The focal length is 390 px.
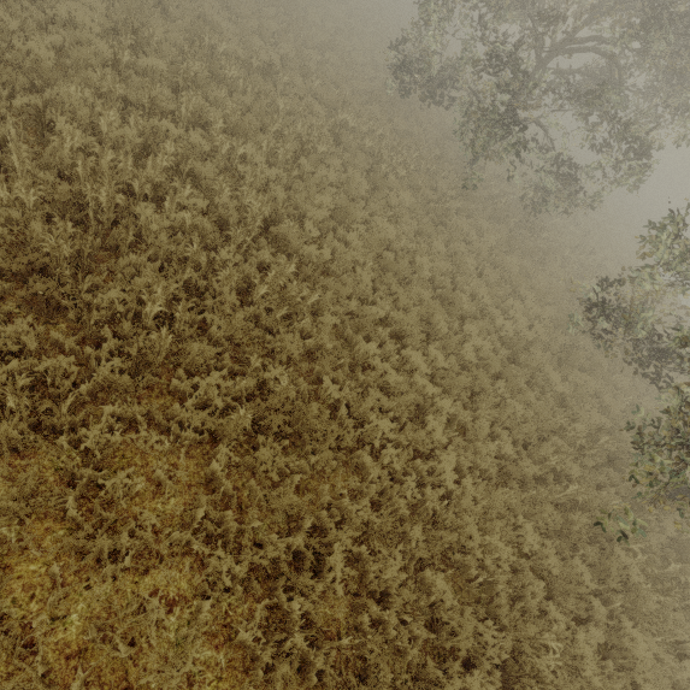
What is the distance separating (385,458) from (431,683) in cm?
295

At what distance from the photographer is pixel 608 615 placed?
715 cm

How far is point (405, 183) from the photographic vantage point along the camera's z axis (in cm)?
1342

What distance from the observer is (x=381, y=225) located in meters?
10.5

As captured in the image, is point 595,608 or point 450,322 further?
point 450,322

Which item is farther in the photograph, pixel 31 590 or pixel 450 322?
pixel 450 322

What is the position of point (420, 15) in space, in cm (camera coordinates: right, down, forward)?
(264, -1158, 1399)

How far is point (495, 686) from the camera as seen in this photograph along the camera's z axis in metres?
5.10

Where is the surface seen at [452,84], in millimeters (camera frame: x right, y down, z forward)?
(4377, -10670, 16312)

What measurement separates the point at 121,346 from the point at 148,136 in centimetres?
505

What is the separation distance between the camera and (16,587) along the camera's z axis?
11.6 ft

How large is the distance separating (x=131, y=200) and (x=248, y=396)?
3.71 meters

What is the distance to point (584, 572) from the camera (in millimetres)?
7281

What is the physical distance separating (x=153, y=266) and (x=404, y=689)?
21.9 ft

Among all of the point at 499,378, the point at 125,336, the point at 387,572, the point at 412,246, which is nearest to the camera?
the point at 387,572

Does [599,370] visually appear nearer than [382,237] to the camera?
No

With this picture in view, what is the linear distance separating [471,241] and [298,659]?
42.8ft

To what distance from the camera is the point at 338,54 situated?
18.4 m

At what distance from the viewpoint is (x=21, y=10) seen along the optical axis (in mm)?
8378

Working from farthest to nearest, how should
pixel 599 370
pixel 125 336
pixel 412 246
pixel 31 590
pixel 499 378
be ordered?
pixel 599 370 → pixel 412 246 → pixel 499 378 → pixel 125 336 → pixel 31 590

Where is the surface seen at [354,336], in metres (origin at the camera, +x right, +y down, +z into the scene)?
(0.18, -0.16, 7.81)

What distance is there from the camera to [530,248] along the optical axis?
15.8 meters
